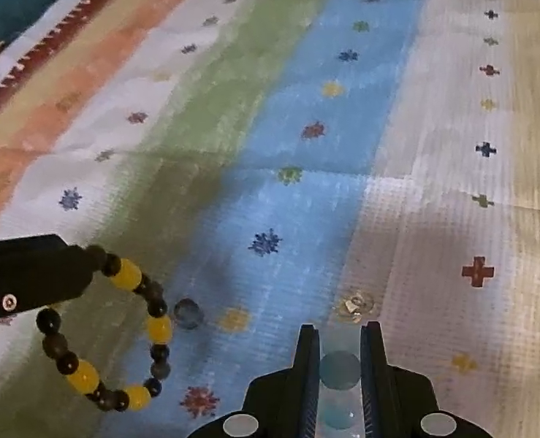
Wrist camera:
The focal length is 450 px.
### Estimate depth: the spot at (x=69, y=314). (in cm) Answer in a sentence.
The estimated depth of the spot at (x=69, y=314) from the camera is 30 cm.

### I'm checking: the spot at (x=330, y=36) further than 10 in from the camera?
yep

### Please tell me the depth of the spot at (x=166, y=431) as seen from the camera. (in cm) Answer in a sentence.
The camera sees the spot at (x=166, y=431) at a depth of 23 cm.

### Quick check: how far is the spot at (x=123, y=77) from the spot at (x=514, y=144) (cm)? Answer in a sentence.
The direct distance between the spot at (x=123, y=77) and the spot at (x=514, y=144) works out to 42 cm.

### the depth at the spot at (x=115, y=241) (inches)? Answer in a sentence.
From the viewpoint of this photo, the spot at (x=115, y=241) is 13 in away.

